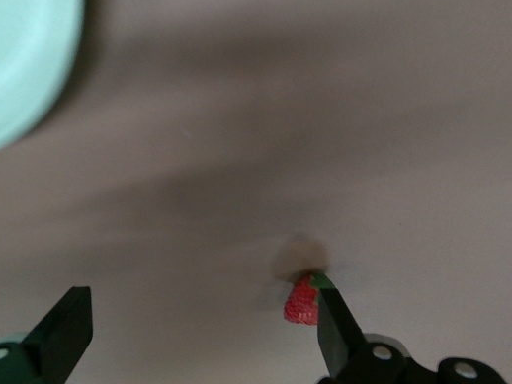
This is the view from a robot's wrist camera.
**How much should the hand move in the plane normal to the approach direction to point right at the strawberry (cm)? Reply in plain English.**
5.7 cm to the right and 4.9 cm down to line up with the strawberry.

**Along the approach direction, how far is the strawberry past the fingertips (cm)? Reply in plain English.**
Something like 8.6 cm.

